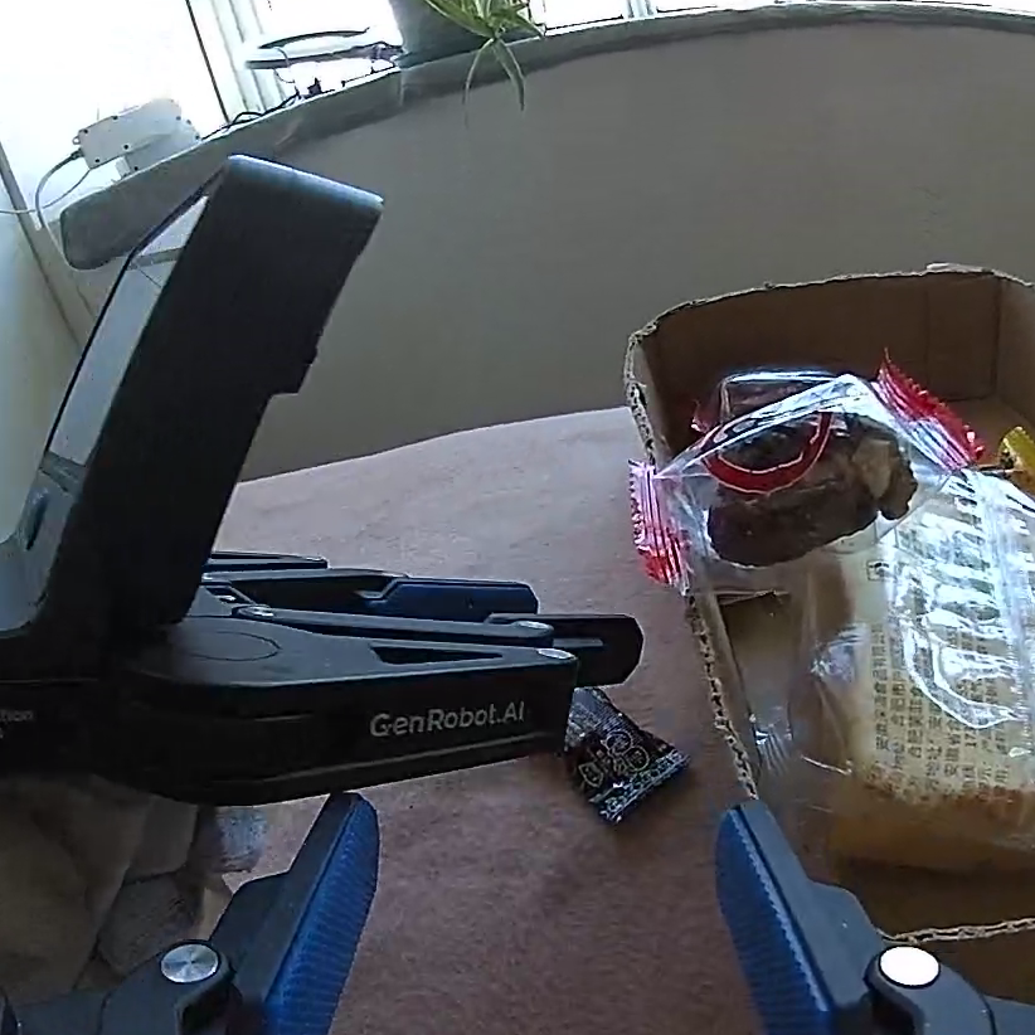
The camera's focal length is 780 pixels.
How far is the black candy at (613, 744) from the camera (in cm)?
21.8
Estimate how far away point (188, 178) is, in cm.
62.8
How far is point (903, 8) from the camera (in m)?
0.465
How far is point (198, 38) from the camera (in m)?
1.037
